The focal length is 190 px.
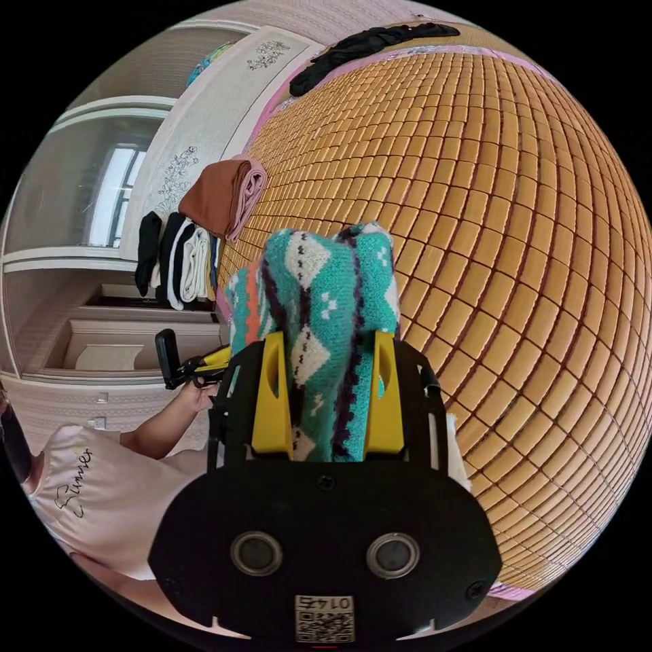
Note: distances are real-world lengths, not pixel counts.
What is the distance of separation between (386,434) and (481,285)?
0.494 feet

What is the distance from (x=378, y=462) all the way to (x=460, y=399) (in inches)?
5.36

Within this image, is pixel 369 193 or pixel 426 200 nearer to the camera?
pixel 426 200

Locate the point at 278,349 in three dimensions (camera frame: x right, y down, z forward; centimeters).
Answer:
(-2.6, 0.9, 10.0)

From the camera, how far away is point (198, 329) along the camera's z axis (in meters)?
2.206

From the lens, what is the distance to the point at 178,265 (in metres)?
0.531

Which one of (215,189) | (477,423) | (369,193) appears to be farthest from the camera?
(215,189)

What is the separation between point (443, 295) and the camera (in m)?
0.152

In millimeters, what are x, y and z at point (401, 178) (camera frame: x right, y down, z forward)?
(90, -182, 172)

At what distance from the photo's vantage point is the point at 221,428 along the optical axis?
6.3 cm

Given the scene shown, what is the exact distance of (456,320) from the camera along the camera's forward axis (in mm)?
144

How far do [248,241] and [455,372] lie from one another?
0.506m

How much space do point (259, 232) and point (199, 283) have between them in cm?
38.9

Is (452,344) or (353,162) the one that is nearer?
(452,344)

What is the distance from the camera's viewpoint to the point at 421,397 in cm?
7.3

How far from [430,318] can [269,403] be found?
0.506ft

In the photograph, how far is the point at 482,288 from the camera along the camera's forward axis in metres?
0.128

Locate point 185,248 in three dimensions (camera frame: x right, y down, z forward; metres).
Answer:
(-0.490, -0.294, 0.519)

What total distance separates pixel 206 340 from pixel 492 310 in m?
2.751

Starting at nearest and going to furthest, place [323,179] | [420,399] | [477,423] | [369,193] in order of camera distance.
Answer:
[420,399], [477,423], [369,193], [323,179]

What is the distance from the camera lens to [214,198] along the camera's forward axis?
0.441 m

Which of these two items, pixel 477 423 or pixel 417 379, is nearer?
pixel 417 379

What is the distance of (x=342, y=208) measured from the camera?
230 mm
